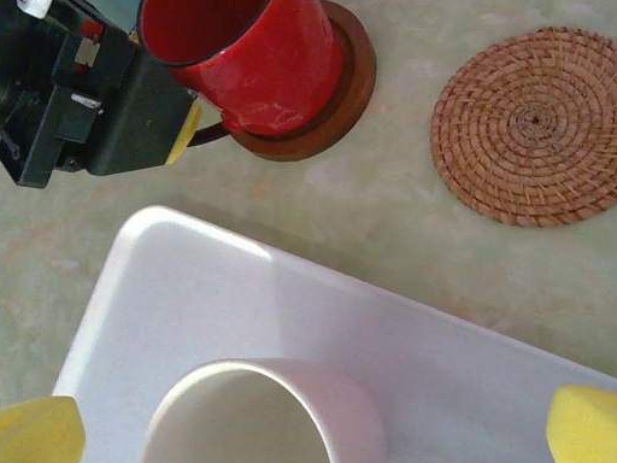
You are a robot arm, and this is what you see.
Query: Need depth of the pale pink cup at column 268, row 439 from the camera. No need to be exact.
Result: About 23 centimetres
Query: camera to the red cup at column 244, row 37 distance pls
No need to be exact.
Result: About 20 centimetres
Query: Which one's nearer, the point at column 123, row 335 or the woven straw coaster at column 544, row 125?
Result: The woven straw coaster at column 544, row 125
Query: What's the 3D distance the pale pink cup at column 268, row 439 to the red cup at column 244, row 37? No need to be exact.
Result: About 19 centimetres
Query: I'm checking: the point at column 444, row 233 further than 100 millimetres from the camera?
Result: Yes
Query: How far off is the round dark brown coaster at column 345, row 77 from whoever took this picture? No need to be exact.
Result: About 28 centimetres
